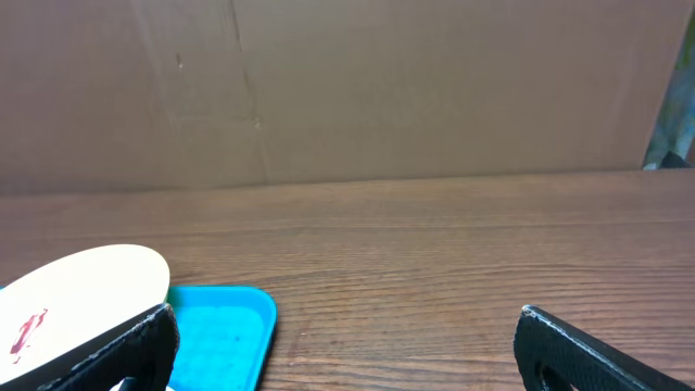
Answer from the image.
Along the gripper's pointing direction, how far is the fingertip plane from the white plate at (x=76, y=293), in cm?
22.1
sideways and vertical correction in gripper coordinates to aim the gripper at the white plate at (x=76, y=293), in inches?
left 11.3; down 7.1
